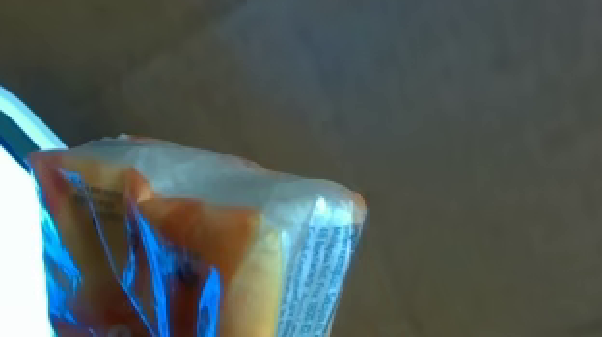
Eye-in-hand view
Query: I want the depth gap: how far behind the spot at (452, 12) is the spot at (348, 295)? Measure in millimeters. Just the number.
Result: 56
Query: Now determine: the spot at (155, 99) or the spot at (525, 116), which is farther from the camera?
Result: spot at (155, 99)
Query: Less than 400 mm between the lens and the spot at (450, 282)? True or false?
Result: true
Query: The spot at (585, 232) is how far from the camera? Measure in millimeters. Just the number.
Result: 191
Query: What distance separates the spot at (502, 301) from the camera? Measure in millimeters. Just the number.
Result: 211
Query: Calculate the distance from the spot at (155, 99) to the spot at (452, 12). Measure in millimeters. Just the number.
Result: 99
